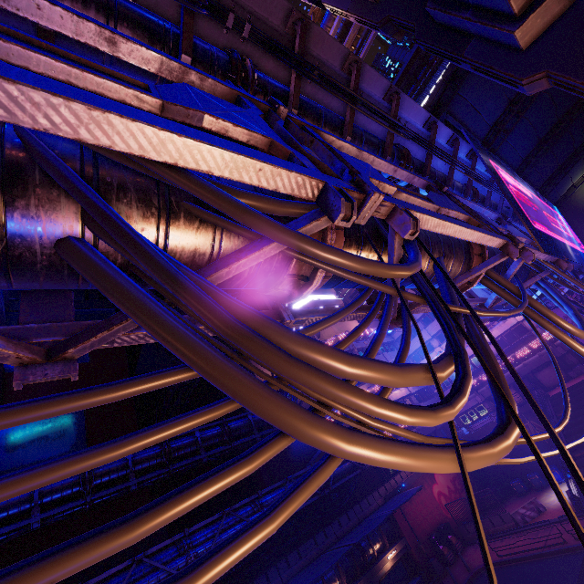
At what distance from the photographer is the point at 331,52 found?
19.2 feet

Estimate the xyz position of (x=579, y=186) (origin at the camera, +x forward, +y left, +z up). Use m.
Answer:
(18.02, -17.76, 6.50)

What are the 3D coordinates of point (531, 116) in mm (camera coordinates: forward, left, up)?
(11273, -9248, 6782)

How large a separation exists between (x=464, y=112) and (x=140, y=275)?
11.2 m

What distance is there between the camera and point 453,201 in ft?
22.0

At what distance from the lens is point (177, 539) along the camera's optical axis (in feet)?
56.0

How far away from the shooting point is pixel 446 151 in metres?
9.76

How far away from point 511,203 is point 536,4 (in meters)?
5.75

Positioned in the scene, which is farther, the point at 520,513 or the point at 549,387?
the point at 549,387

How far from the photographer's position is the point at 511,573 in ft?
60.0

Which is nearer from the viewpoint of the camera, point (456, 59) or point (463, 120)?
point (456, 59)

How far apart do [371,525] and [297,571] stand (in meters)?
5.64

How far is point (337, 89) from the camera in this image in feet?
20.0

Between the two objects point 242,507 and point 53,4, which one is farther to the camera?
point 242,507

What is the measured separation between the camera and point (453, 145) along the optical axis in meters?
9.34

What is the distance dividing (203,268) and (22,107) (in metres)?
1.40

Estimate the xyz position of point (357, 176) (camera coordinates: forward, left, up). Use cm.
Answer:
(294, -66, 116)

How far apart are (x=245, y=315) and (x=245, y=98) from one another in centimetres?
316

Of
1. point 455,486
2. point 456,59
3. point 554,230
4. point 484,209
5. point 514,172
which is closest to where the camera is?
point 456,59

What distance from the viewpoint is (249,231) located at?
8.63 ft

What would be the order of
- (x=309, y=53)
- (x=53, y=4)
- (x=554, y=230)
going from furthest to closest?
(x=554, y=230) > (x=309, y=53) > (x=53, y=4)

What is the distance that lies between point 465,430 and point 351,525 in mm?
20760

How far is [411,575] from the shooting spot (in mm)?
22703
